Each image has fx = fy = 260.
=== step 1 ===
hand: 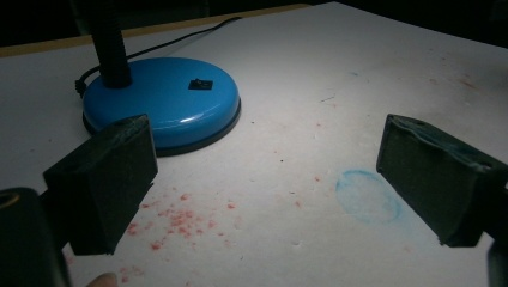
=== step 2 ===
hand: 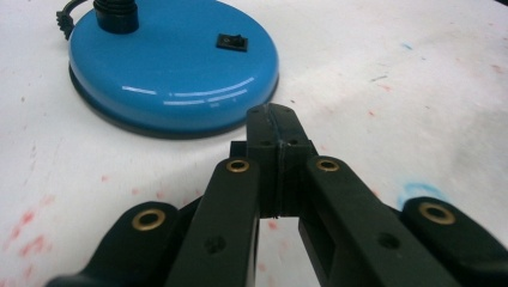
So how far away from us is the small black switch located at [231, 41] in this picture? 17.9 centimetres
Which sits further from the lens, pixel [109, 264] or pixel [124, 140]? pixel [124, 140]
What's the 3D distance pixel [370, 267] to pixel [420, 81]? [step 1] 28.9 centimetres
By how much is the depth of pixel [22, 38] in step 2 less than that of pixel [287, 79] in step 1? 13.5 centimetres
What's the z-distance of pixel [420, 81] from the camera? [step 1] 33.7 centimetres
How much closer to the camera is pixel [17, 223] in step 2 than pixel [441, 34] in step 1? 40.0 centimetres
